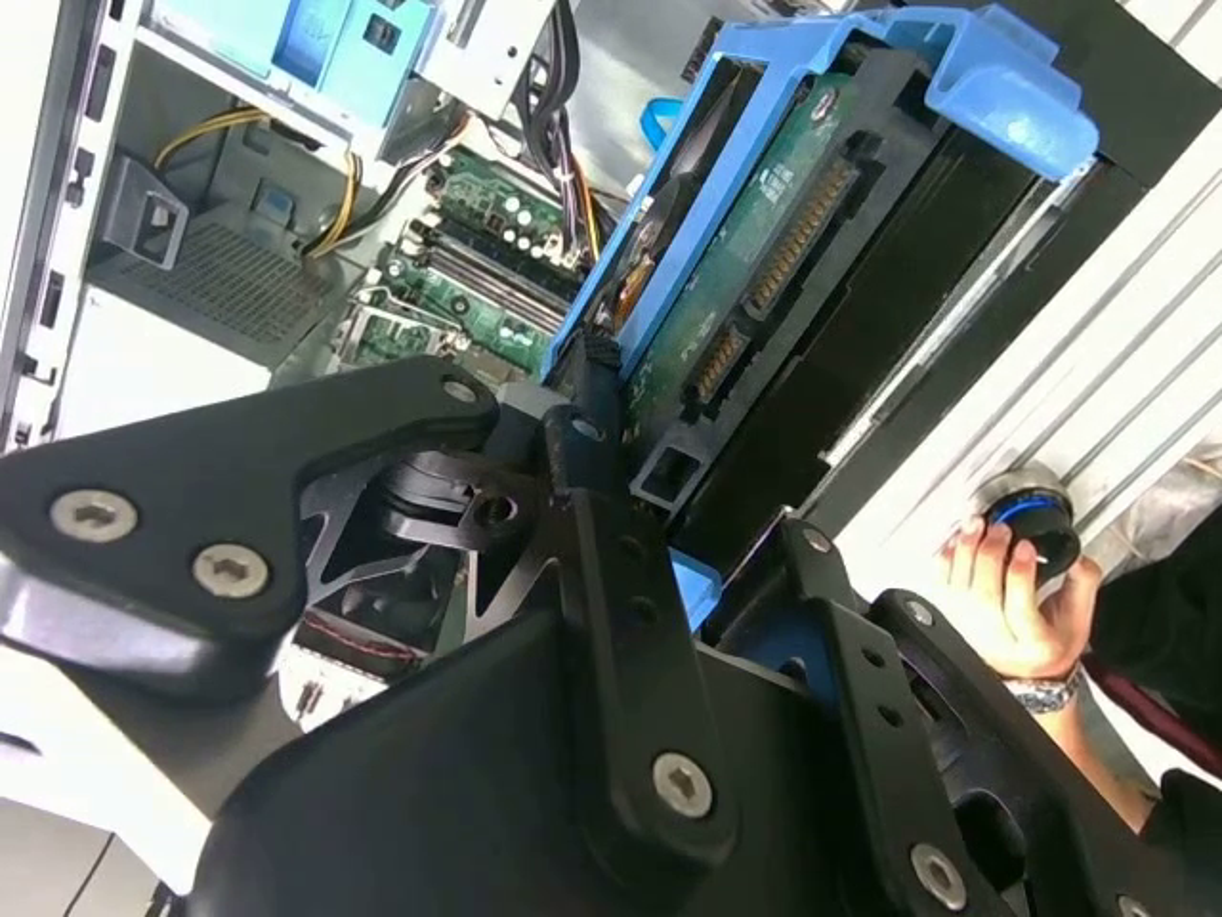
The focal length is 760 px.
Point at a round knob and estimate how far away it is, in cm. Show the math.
Position in the image: (1035, 522)
Edges: (1000, 475), (1069, 564)
Apparent size = sqrt((1069 - 1000)^2 + (564 - 475)^2) = 113 px
True size: about 7.4 cm
Depth = focal length * true size / apparent size = 760 * 7.4 / 113 = 49.8 cm
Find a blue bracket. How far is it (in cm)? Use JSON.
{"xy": [995, 88], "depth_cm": 10.0}
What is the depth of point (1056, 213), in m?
0.281
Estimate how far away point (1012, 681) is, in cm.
56.1
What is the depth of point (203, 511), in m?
0.070
